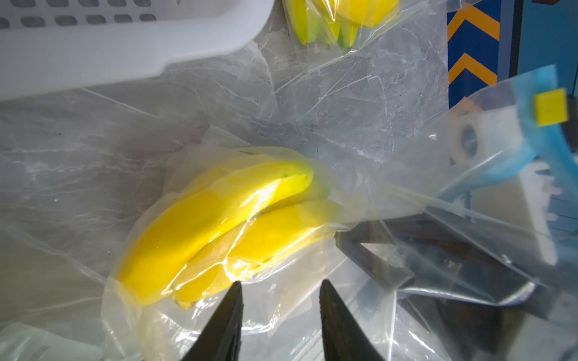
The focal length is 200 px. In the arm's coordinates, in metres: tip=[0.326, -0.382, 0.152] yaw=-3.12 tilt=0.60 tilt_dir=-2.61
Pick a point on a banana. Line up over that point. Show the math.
Banana: at (268, 238)
Going straight down, the gripper lands at: (247, 246)
Gap right in the image ≈ 0.015 m
Gap up in the image ≈ 0.002 m
Image right, in the arm's axes = (cos(yaw), sin(yaw)) = (cos(-3.12), sin(-3.12)) = (-1.000, -0.022)
Image up, in the arm's axes = (-sin(yaw), cos(yaw)) = (0.022, -1.000)
Move = gap right * image right + gap up * image up = 0.015 * (-1.000, -0.022) + 0.002 * (0.022, -1.000) = (-0.015, -0.002) m
Goal = tip + move = (0.326, -0.382) + (-0.015, -0.002) = (0.311, -0.384) m
Distance to move = sqrt((-0.015)^2 + (-0.002)^2) = 0.015 m
Lined up already (within 0.02 m)? 0.015 < 0.02, so yes
